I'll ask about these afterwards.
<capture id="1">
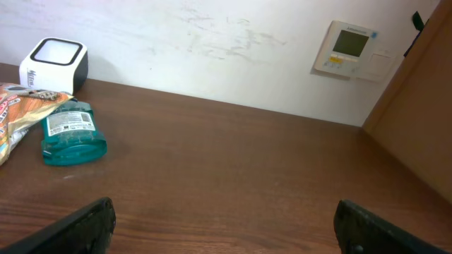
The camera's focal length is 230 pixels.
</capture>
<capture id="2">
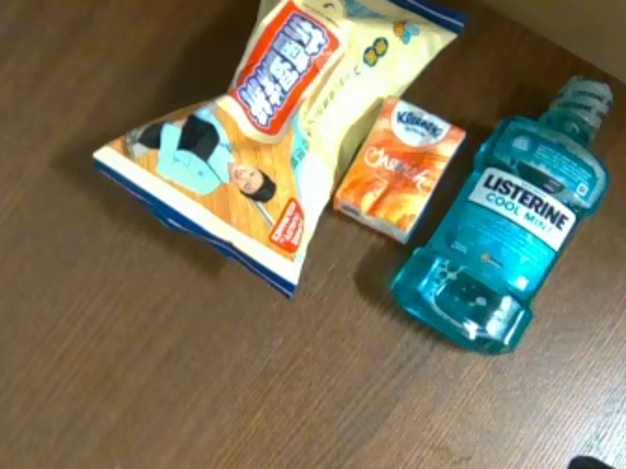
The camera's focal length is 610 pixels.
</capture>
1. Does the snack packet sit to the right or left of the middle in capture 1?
Left
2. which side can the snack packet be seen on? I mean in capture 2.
Right
